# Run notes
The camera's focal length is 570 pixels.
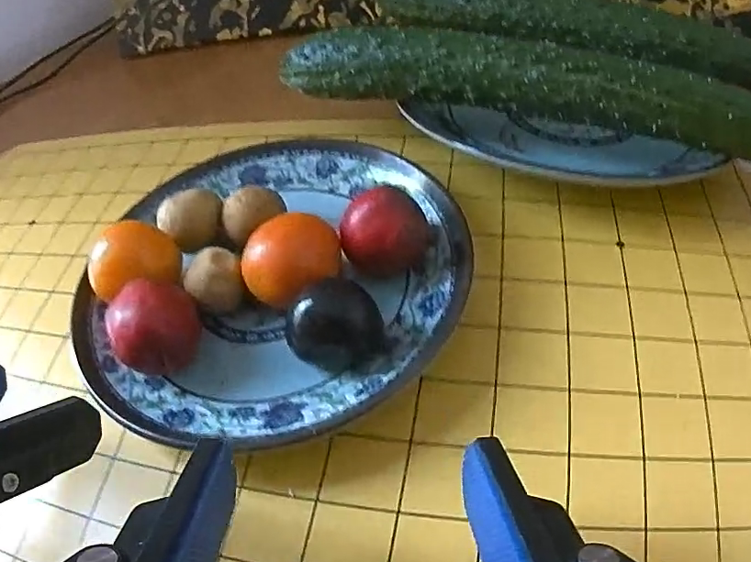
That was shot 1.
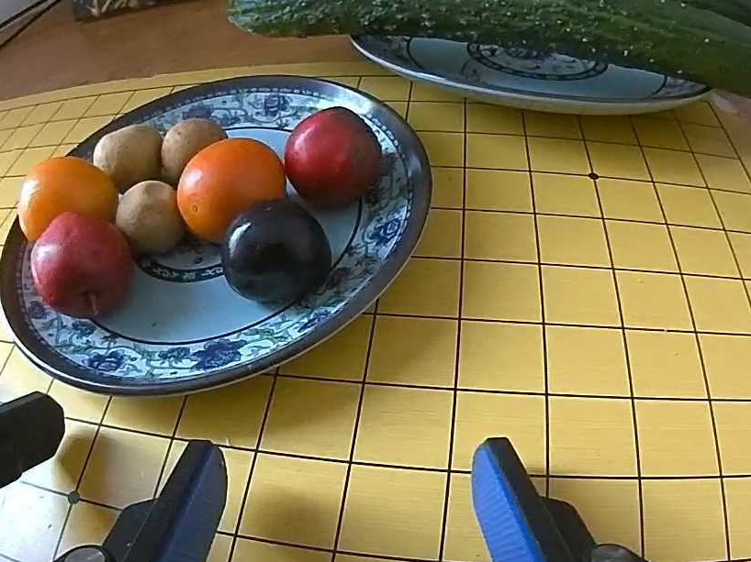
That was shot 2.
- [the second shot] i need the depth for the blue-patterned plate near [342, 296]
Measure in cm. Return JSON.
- {"value_cm": 15.2}
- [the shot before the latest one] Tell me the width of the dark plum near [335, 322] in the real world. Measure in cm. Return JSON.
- {"value_cm": 2.9}
